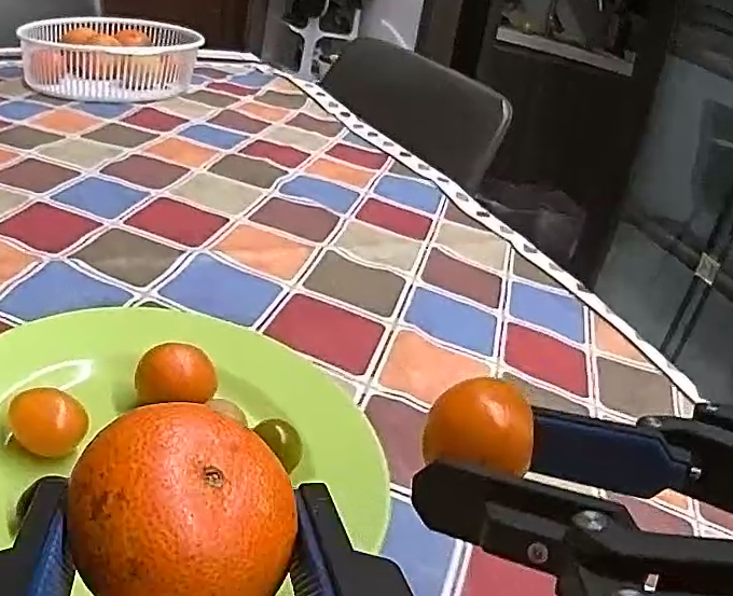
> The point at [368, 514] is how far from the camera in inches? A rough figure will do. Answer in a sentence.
The depth is 11 inches.
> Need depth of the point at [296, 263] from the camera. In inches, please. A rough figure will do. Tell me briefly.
About 20 inches from the camera.
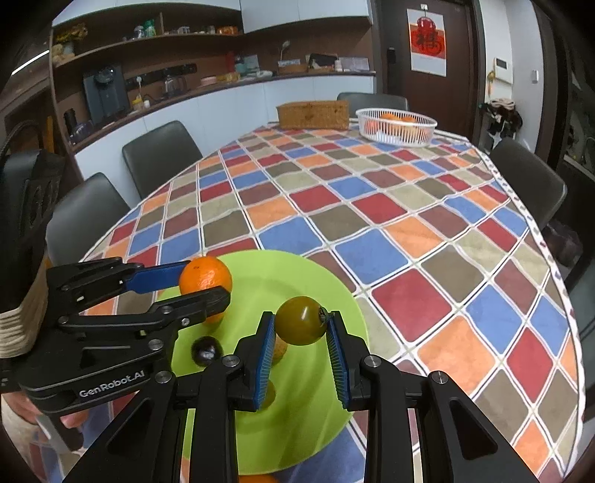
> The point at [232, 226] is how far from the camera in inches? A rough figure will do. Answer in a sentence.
The depth is 13 inches.
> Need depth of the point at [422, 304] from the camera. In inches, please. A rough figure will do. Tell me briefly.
About 8 inches from the camera.
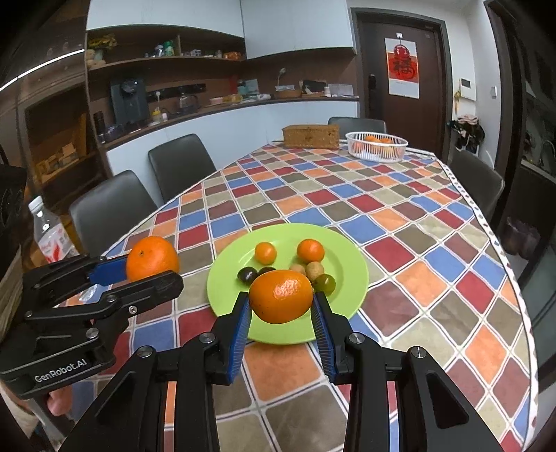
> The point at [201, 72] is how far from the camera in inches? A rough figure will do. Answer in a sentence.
The depth is 57 inches.
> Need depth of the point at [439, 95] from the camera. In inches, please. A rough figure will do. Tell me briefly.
About 53 inches from the camera.
